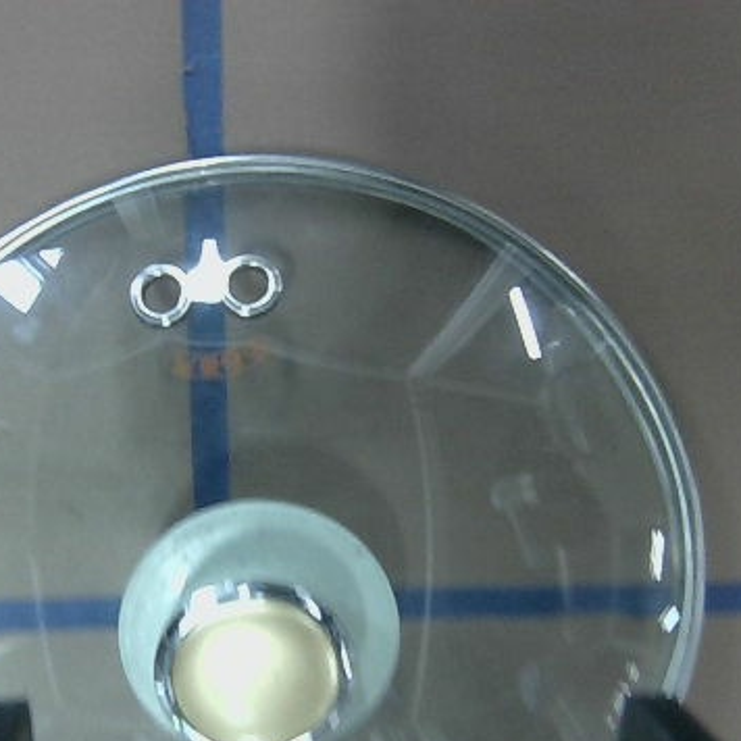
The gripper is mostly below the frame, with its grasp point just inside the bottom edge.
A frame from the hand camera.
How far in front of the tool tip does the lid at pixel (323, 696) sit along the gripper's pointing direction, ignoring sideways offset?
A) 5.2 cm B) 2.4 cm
A)
